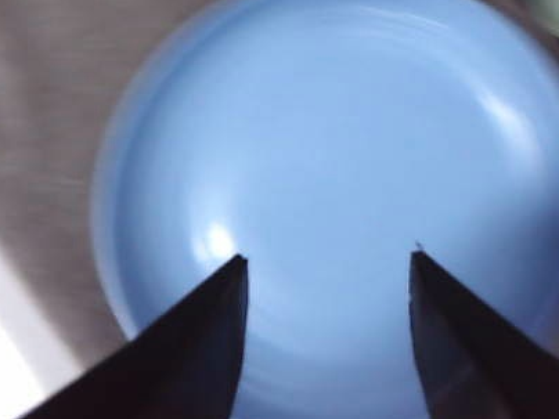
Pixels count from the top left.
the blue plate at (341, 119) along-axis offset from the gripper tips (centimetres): 15.9
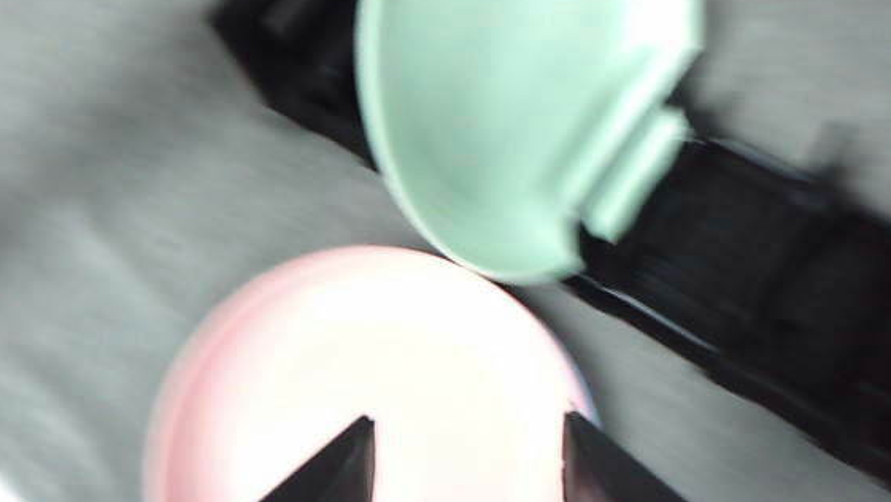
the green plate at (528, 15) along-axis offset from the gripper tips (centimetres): 24.3
